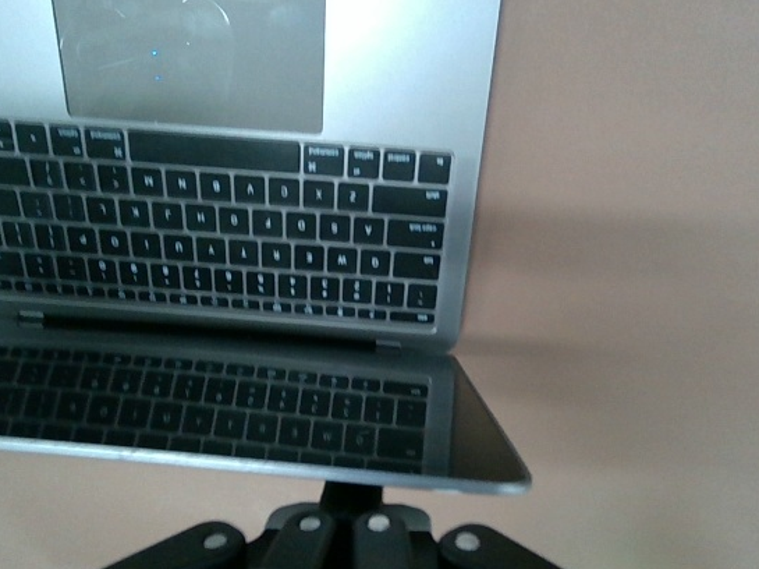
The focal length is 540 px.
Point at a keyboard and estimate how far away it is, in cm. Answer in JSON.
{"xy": [149, 218], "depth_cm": 30.5}
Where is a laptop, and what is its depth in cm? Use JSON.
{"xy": [215, 152], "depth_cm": 29.1}
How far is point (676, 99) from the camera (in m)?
0.282
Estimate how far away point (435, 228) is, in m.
0.303
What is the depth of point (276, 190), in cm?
29.7
